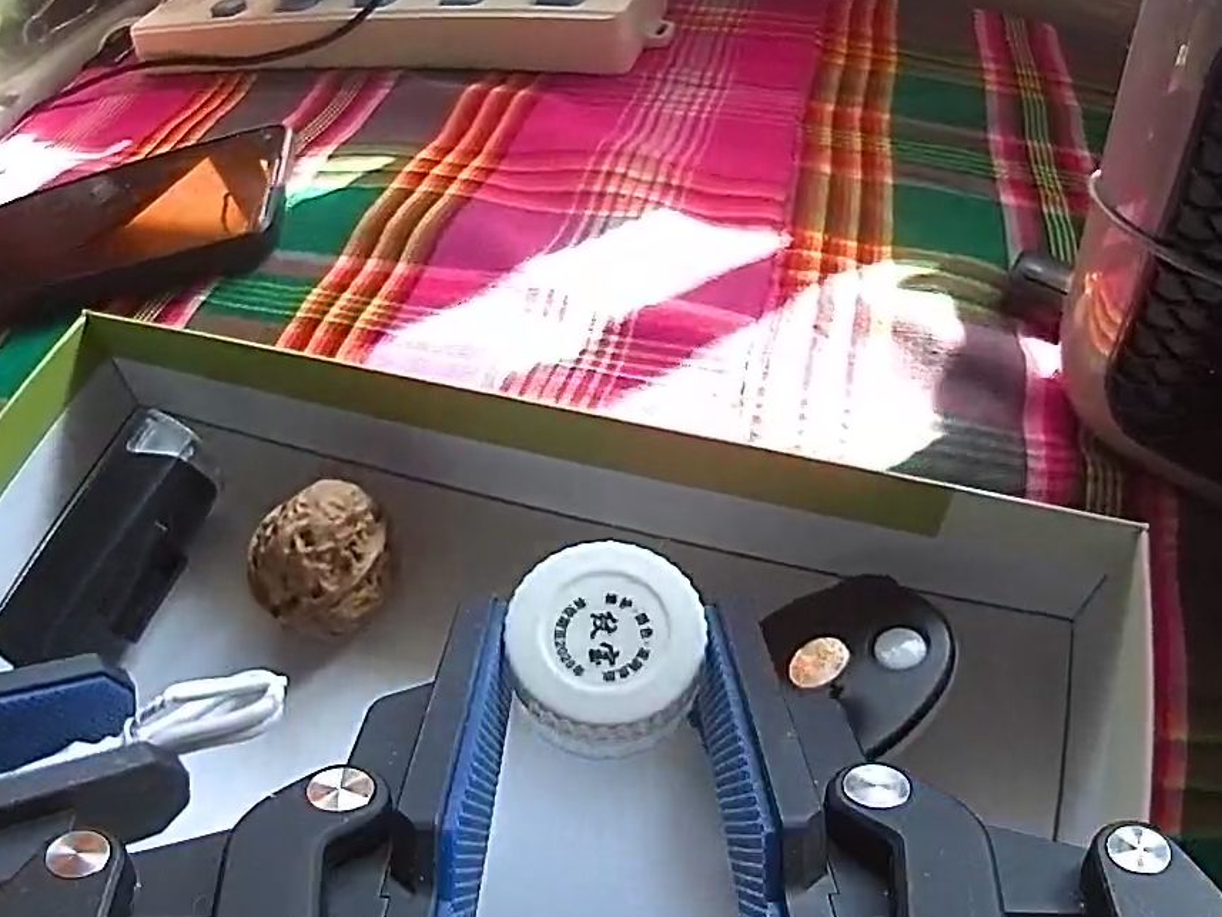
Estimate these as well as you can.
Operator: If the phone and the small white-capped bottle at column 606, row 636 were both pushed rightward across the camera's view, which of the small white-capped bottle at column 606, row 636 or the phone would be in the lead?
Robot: the small white-capped bottle
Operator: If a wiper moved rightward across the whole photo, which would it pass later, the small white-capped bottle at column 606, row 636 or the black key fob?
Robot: the black key fob
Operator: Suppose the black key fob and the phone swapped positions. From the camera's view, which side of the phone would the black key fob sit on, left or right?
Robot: left
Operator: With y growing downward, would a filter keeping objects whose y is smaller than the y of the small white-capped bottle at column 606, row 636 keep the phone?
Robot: yes
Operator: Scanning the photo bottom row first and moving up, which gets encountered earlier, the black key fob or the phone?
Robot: the black key fob
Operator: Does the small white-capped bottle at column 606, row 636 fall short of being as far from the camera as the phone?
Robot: yes
